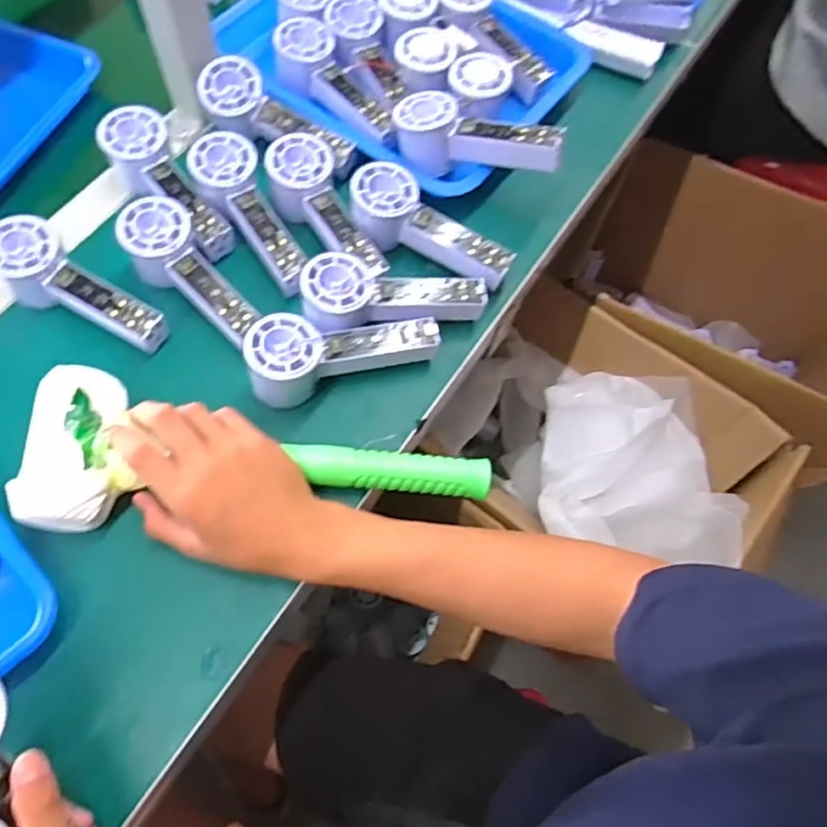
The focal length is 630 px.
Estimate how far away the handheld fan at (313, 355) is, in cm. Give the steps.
Edge pixels: (249, 382), (435, 320)
Physical span ≈ 15.6 cm
Apparent span = √((435 − 249)² + (382 − 320)²) = 196 px
Distance from the camera = focal length × physical span ÷ apparent span = 630 × 15.6 ÷ 196 = 50.1 cm
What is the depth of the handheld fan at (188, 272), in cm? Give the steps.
Edge pixels: (134, 200), (239, 349)
Physical span ≈ 15.2 cm
Apparent span = √((239 − 134)² + (349 − 200)²) = 182 px
Distance from the camera = focal length × physical span ÷ apparent span = 630 × 15.2 ÷ 182 = 52.6 cm
